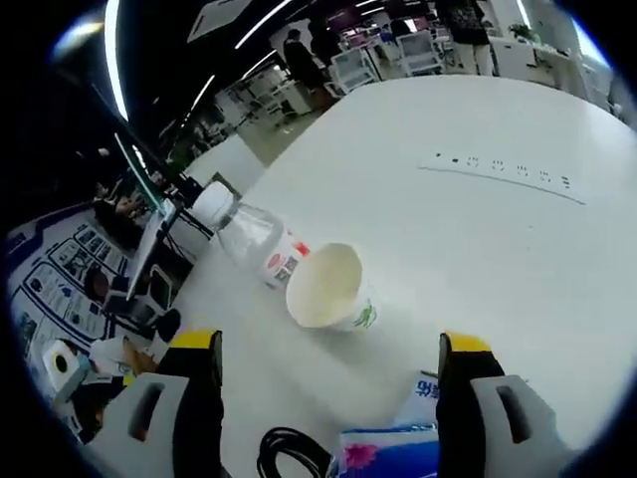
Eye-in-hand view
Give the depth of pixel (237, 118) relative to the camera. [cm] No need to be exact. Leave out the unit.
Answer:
408
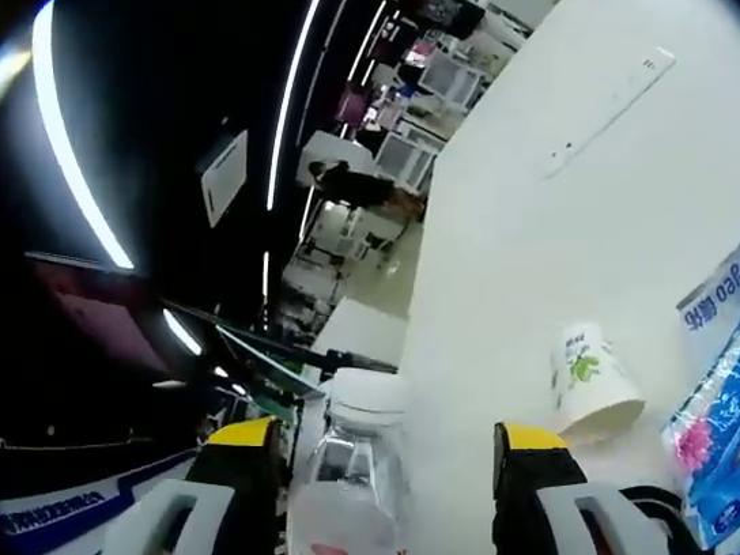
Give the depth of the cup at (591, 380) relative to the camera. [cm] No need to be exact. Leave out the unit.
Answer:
14
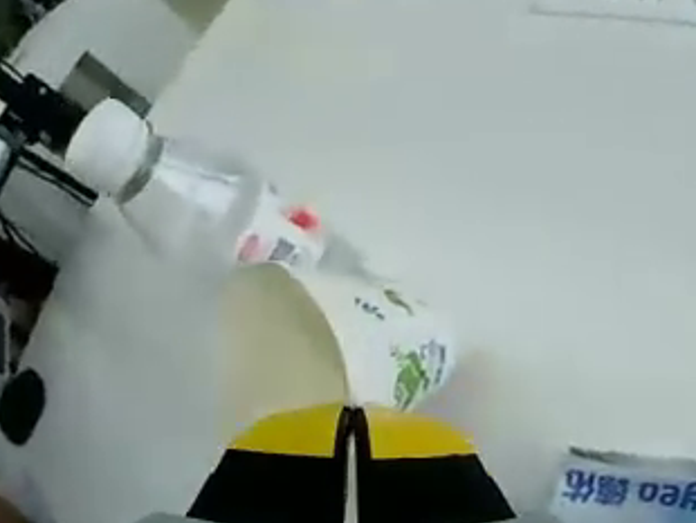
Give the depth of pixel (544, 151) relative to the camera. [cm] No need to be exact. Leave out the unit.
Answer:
25
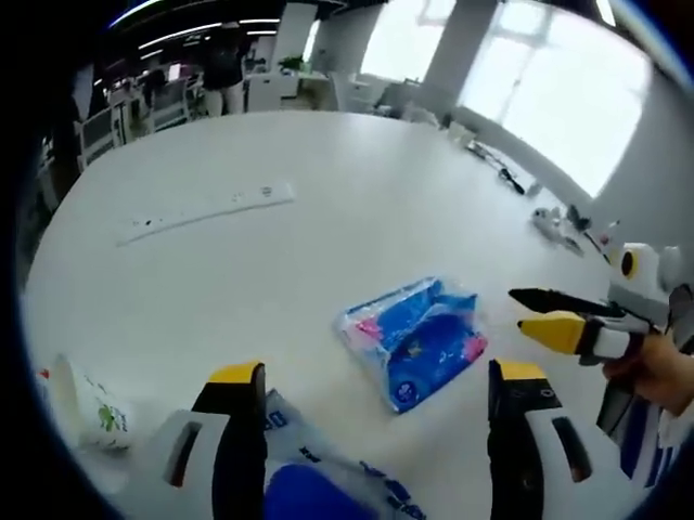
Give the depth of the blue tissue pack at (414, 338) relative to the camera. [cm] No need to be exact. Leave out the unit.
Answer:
20
